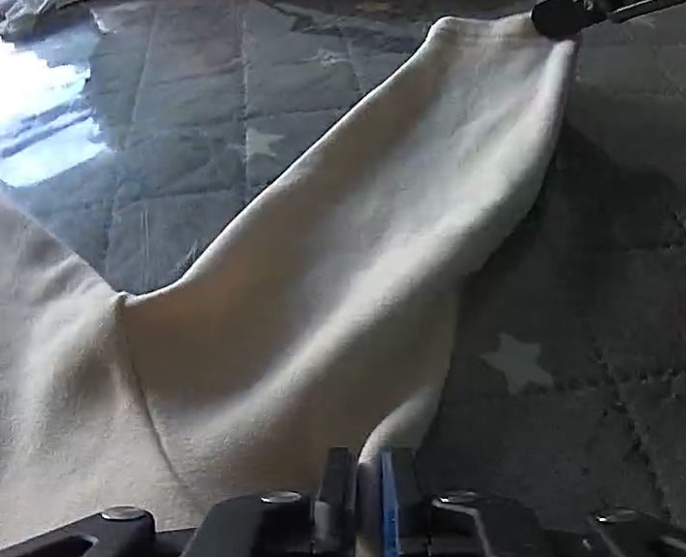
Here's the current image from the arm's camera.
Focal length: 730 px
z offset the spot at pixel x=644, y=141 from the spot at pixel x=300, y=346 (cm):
8.2
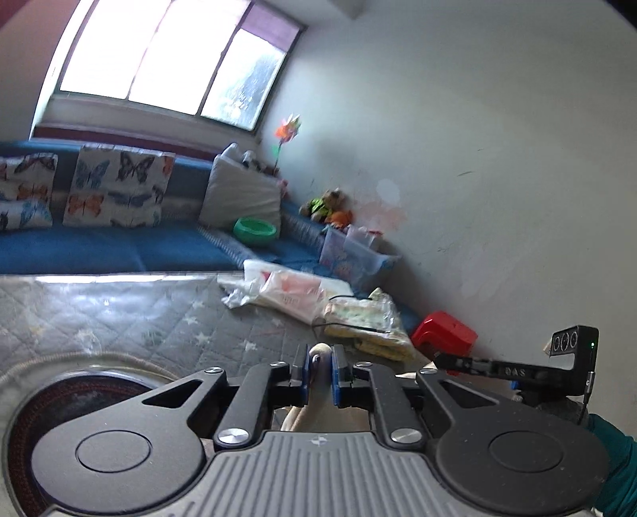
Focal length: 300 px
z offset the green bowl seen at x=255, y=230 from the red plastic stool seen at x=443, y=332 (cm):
49.9
